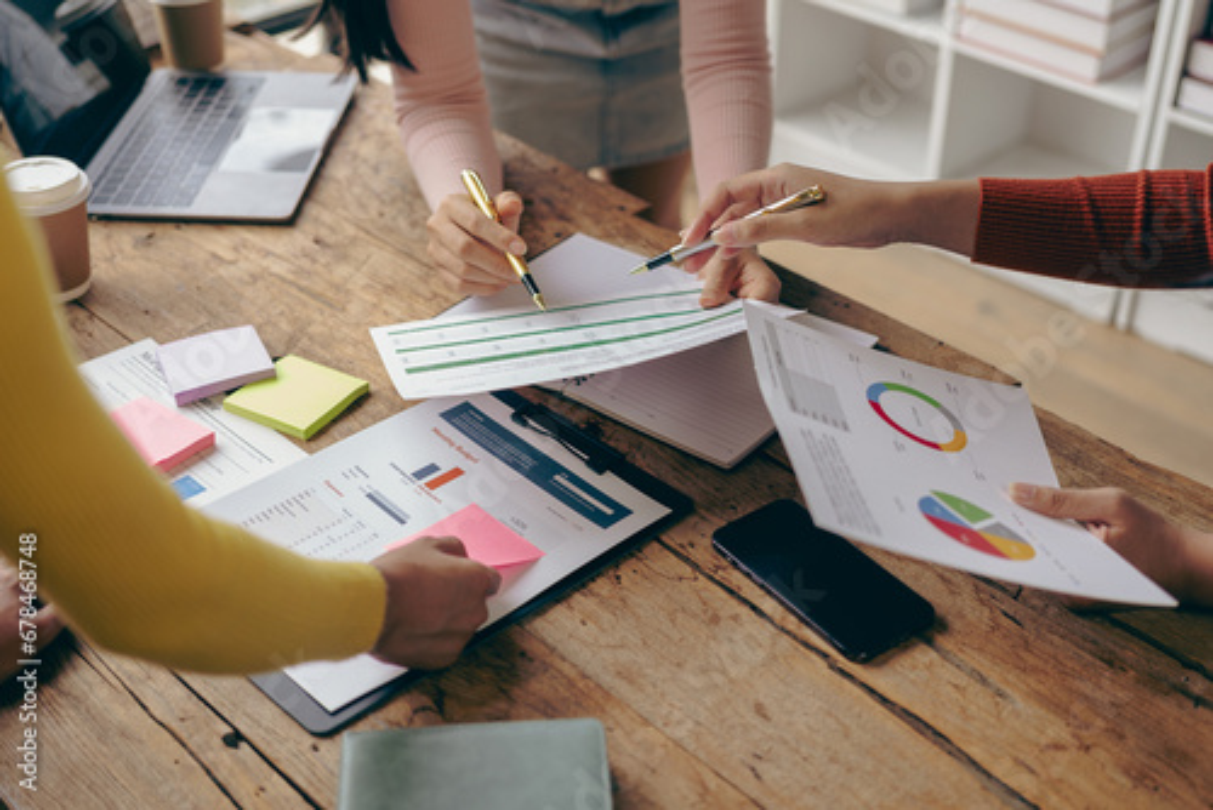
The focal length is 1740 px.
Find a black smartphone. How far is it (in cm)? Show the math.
Position in the image: (823, 580)
Endpoints: (733, 522), (910, 636)
Size in the image = sqrt((910 - 733)^2 + (636 - 522)^2) = 211 px
Physical size: about 12.4 cm
Depth = focal length * physical size / size in the image = 1740 * 12.4 / 211 = 102.3 cm
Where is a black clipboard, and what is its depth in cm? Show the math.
Position in the image: (556, 590)
Endpoints: (304, 726), (624, 459)
Size in the image = sqrt((624 - 304)^2 + (726 - 459)^2) = 417 px
Physical size: about 26.2 cm
Depth = focal length * physical size / size in the image = 1740 * 26.2 / 417 = 109.3 cm
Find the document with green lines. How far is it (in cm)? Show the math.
Position in the image: (556, 333)
Endpoints: (386, 362), (736, 304)
Size in the image = sqrt((736 - 386)^2 + (362 - 304)^2) = 355 px
Physical size: about 24.1 cm
Depth = focal length * physical size / size in the image = 1740 * 24.1 / 355 = 118.1 cm
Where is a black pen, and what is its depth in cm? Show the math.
Position in the image: (709, 243)
Endpoints: (631, 272), (823, 190)
Size in the image = sqrt((823 - 631)^2 + (272 - 190)^2) = 209 px
Physical size: about 14.0 cm
Depth = focal length * physical size / size in the image = 1740 * 14.0 / 209 = 116.6 cm
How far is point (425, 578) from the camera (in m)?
0.963
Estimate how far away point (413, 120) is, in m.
1.393
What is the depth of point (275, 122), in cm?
148.4
